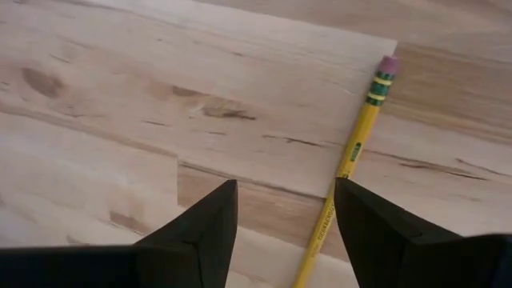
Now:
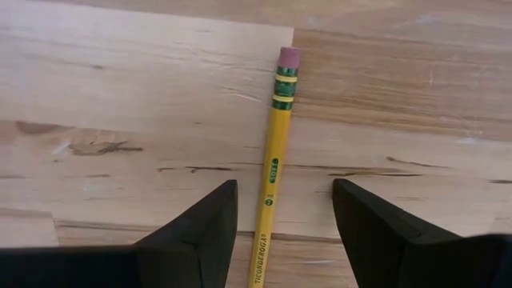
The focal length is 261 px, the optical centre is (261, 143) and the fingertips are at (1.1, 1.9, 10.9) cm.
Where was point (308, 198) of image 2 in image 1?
[376, 180]
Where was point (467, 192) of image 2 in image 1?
out of view
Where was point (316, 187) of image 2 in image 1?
[386, 172]
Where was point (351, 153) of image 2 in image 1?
[424, 149]
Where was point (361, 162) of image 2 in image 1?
[431, 159]
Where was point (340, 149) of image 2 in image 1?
[415, 144]
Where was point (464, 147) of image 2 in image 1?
out of view
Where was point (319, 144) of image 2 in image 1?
[397, 137]
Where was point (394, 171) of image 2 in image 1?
[460, 171]
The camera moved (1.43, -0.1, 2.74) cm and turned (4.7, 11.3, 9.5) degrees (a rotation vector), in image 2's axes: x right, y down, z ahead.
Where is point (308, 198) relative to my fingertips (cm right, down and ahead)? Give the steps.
Match in image 1: (376, 180)
Lens distortion: small
Corrected for the turn = (376, 180) rotated by (-4.7, -11.3, -9.5) degrees = (326, 184)
Parallax in x = 326 - 308 = 18 px
Pixels from centre = 326 - 261 = 65 px
Depth = (focal length * move right - pixels from centre * move ahead) / parallax = (261 * 1.43 - 65 * 2.74) / 18 = (373.23 - 178.1) / 18 = 195.13 / 18 = 10.8 cm
Right of the camera = (x - centre x) * depth / focal length = (308 - 261) * 10.8 / 261 = 1.9 cm
Down from the camera = (y - centre y) * depth / focal length = (198 - 143) * 10.8 / 261 = 2.3 cm
From the fingertips = (right, down, depth) - fingertips = (1.9, 2.3, 10.8) - (1.1, 1.9, 10.9) = (0.8, 0.4, -0.1) cm
Between the fingers? yes
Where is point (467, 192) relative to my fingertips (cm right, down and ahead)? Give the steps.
Match in image 1: out of view, so can't triangulate
Estimated depth ≈ 9.6 cm
Right of the camera = (x - centre x) * depth / focal length = (467 - 261) * 9.6 / 261 = 7.6 cm
Down from the camera = (y - centre y) * depth / focal length = (192 - 143) * 9.6 / 261 = 1.8 cm
From the fingertips = (right, down, depth) - fingertips = (7.6, 1.8, 9.6) - (1.1, 1.9, 10.9) = (6.5, -0.1, -1.3) cm
Between the fingers? no
